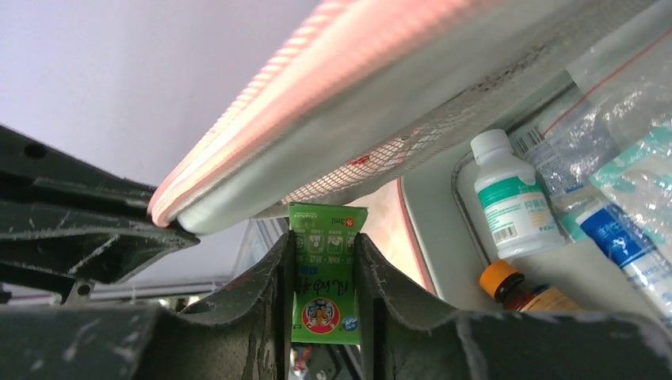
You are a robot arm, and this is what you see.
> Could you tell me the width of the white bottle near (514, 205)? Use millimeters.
45
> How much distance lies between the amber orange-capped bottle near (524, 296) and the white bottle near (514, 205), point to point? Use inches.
2.7
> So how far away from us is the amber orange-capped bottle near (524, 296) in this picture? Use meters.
0.252
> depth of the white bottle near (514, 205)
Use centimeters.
25.2
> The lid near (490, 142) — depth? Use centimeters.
27.8
